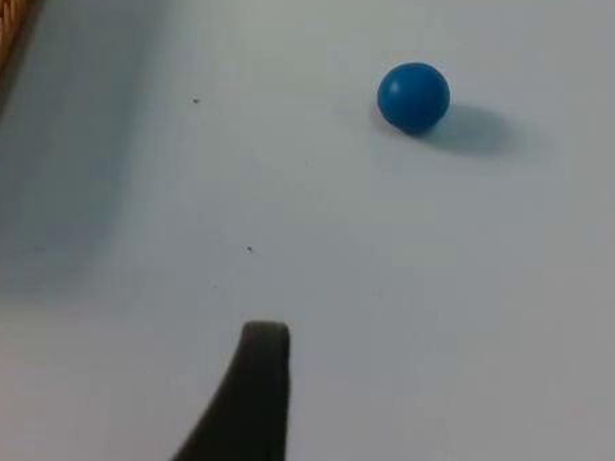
Looking through the camera, the ball is about 49 cm away.
The true width of the ball is 4 cm.
